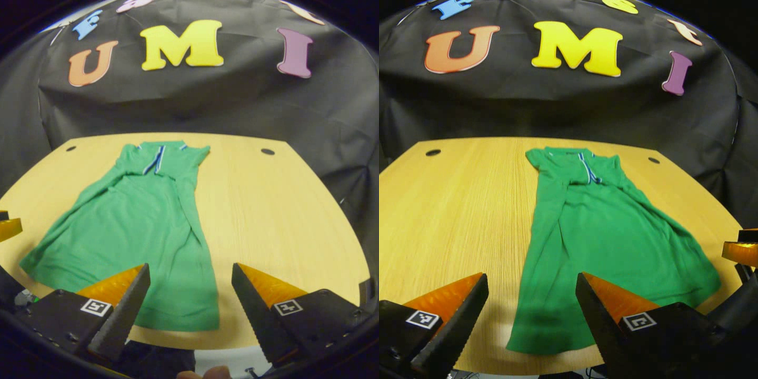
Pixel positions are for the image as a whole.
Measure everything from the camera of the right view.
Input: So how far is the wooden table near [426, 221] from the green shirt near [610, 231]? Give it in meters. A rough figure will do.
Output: ~0.33 m.
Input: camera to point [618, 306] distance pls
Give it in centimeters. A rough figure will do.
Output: ~8 cm.
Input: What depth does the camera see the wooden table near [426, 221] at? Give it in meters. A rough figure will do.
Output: ~0.21 m.
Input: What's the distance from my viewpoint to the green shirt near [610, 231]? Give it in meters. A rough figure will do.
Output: ~0.30 m.
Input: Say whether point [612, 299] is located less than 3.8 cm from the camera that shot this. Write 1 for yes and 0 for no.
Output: 0
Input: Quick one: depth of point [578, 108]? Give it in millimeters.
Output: ~562 mm.
